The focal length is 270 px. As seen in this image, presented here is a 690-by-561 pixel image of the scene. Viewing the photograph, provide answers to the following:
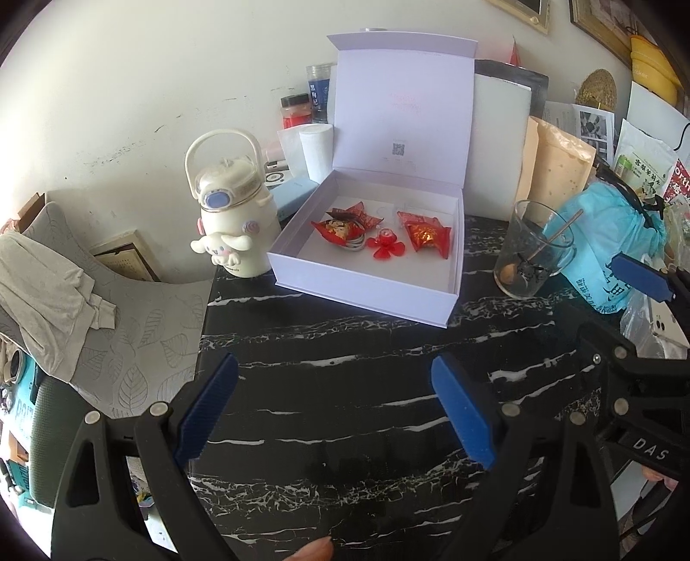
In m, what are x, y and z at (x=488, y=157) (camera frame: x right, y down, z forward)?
(0.243, -0.190, 0.340)

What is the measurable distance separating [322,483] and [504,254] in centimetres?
32.4

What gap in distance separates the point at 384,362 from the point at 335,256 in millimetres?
164

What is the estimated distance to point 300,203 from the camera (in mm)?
445

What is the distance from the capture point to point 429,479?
0.587 feet

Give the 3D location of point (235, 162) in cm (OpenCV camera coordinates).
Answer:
(-11.8, -13.4, 27.5)

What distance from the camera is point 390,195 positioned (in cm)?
43.1

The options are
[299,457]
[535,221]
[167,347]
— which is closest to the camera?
[299,457]

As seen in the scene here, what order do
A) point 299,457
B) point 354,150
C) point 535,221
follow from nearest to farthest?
point 299,457
point 535,221
point 354,150

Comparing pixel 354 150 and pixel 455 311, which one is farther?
pixel 354 150

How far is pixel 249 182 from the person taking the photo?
267mm

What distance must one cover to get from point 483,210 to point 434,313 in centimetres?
24.8

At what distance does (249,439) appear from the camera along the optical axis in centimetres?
21.9

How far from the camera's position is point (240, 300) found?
1.103 feet

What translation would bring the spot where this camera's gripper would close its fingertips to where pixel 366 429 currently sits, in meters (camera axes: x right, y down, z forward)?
(0.029, 0.109, 0.090)

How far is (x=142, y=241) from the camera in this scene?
70.1 centimetres

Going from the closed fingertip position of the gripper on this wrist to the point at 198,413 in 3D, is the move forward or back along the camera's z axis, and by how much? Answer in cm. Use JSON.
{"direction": "back", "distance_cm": 5.9}

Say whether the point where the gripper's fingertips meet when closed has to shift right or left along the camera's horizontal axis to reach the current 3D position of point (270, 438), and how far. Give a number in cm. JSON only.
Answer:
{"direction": "left", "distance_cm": 6.5}

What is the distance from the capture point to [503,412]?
0.065 metres

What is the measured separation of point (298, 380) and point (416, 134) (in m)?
0.379

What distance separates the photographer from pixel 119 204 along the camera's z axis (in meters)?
0.590

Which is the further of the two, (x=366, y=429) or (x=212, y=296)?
(x=212, y=296)

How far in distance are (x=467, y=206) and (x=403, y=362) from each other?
295 millimetres

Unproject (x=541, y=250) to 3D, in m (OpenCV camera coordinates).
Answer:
(0.219, -0.028, 0.220)

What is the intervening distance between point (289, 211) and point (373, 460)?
1.260 feet

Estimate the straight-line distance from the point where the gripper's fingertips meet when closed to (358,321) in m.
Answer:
0.174

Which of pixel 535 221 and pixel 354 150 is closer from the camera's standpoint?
pixel 535 221
